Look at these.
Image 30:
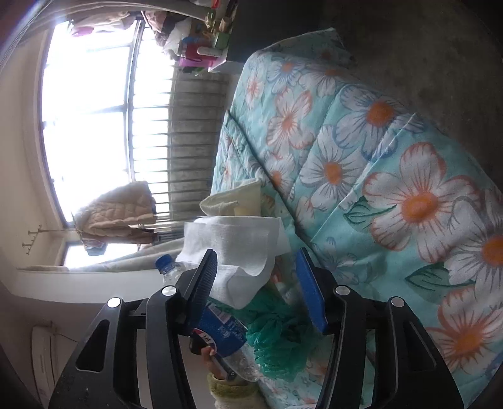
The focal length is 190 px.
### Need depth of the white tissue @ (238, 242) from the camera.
Around 15.4 centimetres.

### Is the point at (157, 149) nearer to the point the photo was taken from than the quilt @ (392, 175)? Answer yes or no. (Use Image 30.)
No.

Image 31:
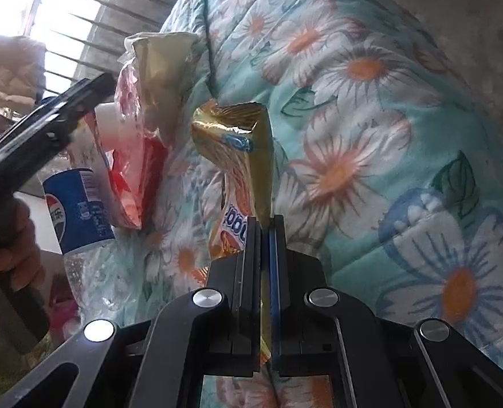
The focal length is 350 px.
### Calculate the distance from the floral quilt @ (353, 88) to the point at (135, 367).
Around 14.1 centimetres.

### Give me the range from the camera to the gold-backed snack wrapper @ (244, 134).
Around 11.1 centimetres.

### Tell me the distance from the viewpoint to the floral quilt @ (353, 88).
Around 15.1 centimetres.

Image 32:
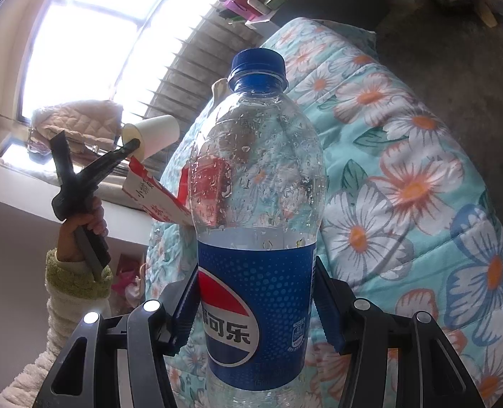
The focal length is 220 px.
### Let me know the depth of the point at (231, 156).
Around 8.5 centimetres.

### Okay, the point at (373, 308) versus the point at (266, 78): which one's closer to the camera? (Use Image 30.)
The point at (373, 308).

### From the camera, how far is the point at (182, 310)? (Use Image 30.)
Around 6.9 centimetres.

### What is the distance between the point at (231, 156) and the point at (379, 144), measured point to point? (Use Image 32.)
Around 12.4 centimetres.

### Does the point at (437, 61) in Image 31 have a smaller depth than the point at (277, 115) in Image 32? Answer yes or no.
No.

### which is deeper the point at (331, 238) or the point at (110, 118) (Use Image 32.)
The point at (110, 118).

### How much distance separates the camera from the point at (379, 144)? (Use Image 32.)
Around 14.3 centimetres.

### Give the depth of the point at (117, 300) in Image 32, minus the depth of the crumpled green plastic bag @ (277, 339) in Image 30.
114.9 centimetres.

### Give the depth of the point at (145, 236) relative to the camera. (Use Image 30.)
Around 169.6 centimetres.

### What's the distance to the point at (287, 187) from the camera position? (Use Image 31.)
Around 18.1 centimetres.

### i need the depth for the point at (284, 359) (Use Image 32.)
Around 8.2 centimetres.

